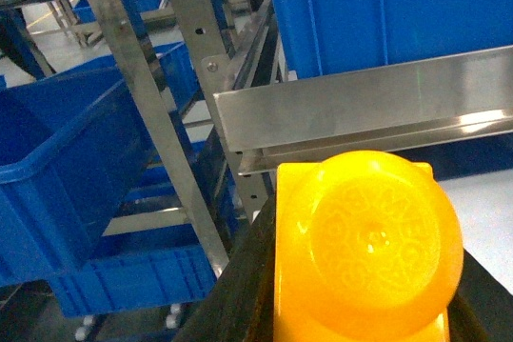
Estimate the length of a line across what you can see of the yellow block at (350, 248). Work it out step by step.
Actual size ≈ 3.1 cm
Edge pixels: (276, 248), (462, 248)
Size in the image = 462 - 276 = 186 px
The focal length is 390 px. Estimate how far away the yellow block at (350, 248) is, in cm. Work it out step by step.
Depth = focal length · actual size / size in the image = 390 · 3.1 / 186 = 6.5 cm
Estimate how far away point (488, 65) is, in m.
0.377
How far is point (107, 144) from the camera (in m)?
0.602
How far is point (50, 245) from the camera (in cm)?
47.5
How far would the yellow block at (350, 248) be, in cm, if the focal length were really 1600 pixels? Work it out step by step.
Depth = focal length · actual size / size in the image = 1600 · 3.1 / 186 = 26.7 cm
